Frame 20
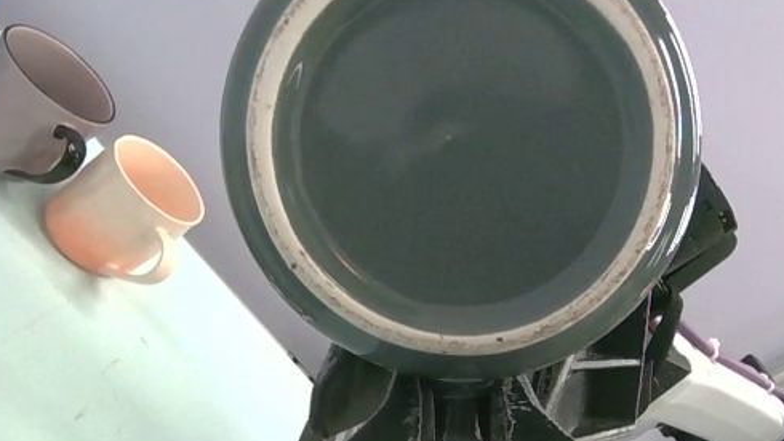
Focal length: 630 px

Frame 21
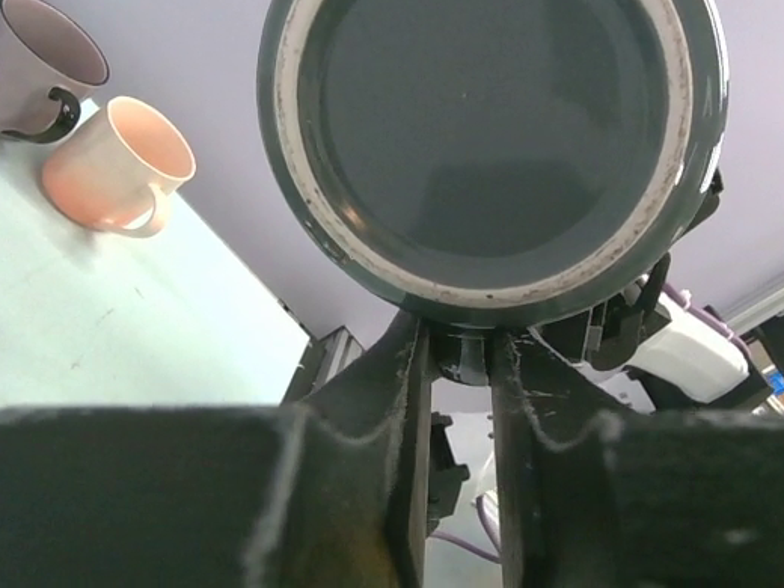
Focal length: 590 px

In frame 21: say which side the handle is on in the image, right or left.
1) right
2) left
2) left
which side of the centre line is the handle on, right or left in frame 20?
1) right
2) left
2) left
